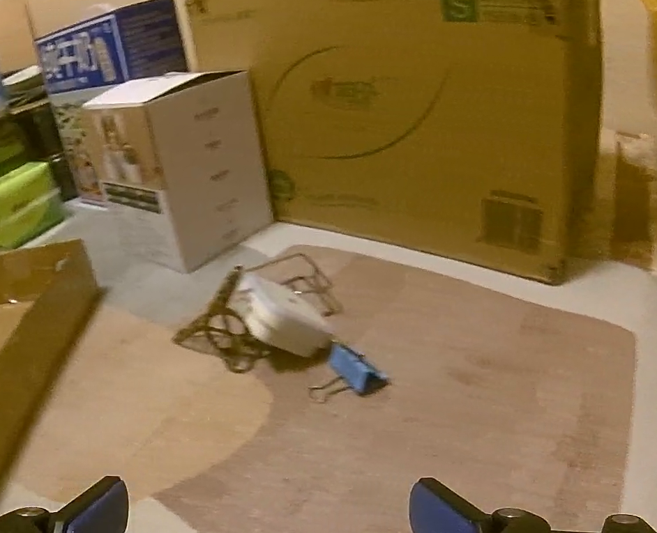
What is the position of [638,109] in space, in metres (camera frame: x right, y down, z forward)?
(0.577, -0.316, 0.817)

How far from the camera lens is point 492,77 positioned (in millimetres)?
375

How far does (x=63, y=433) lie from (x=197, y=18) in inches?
17.12

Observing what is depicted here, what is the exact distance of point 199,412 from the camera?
1.100ft

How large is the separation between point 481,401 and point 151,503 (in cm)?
21.8

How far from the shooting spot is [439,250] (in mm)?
483

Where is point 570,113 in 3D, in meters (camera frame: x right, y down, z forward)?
(0.184, -0.123, 0.356)

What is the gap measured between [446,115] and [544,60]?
99mm

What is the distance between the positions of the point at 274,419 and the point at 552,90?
313mm

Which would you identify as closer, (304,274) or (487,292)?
(487,292)

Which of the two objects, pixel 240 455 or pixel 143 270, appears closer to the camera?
pixel 240 455

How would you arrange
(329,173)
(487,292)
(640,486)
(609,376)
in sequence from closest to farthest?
(640,486) → (609,376) → (487,292) → (329,173)

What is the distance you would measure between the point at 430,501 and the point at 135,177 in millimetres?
447

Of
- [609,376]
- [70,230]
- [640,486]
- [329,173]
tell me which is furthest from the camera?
[70,230]

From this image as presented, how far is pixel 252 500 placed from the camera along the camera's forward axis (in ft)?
0.89

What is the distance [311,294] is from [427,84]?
0.21m

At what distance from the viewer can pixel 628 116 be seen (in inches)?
32.95

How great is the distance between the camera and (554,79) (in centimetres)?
34.8

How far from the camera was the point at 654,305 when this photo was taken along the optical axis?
1.303 ft

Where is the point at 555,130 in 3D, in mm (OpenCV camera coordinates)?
(175, -110, 367)

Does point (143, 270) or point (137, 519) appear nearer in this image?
point (137, 519)

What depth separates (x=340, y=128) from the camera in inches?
18.91

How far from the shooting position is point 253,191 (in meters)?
0.55
